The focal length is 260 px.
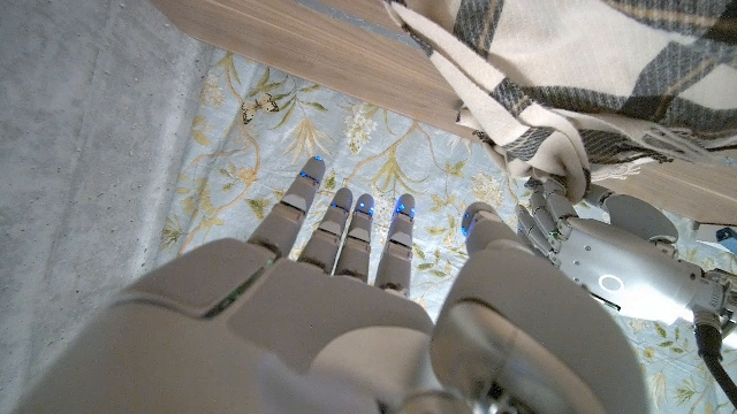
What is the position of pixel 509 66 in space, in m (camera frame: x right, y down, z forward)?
(0.133, -0.135, 0.249)

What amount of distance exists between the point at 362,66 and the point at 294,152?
0.242m

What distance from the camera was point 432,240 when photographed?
2.019 ft

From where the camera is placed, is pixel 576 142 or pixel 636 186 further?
pixel 636 186

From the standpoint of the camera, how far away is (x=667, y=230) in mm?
255

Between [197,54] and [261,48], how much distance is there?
187mm

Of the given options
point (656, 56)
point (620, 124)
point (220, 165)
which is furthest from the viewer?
point (220, 165)

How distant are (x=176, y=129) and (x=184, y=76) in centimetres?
10.5

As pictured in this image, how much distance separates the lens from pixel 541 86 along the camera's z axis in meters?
0.255

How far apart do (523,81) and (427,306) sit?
1.614 feet

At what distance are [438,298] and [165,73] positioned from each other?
2.418ft

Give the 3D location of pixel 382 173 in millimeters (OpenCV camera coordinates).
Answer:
(23, -93, 598)

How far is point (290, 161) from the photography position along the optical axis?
58.2 cm

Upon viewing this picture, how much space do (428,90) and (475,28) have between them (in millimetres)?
203

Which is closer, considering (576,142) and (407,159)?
(576,142)

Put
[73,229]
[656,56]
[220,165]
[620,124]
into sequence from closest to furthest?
[656,56] → [620,124] → [73,229] → [220,165]

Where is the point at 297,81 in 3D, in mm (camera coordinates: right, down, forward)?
(-169, -280, 572)

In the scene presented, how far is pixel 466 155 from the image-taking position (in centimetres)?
61.3

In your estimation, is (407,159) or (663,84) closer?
(663,84)

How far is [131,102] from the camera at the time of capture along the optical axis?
1.499 ft

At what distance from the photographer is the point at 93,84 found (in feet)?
1.280

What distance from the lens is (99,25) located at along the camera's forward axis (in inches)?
14.78

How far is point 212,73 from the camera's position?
559 millimetres
